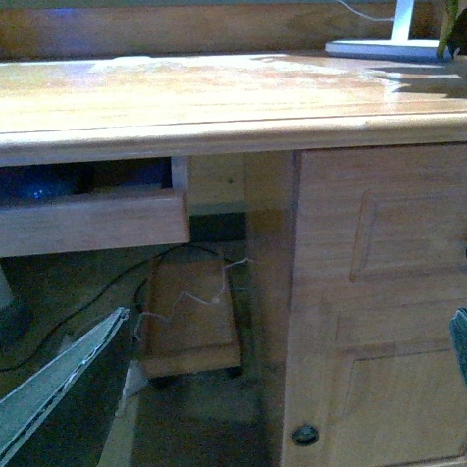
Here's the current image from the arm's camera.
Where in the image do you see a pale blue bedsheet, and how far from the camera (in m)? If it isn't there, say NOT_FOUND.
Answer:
NOT_FOUND
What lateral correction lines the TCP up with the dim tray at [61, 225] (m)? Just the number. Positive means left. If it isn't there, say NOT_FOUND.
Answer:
0.178
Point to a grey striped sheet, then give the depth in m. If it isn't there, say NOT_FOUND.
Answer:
NOT_FOUND
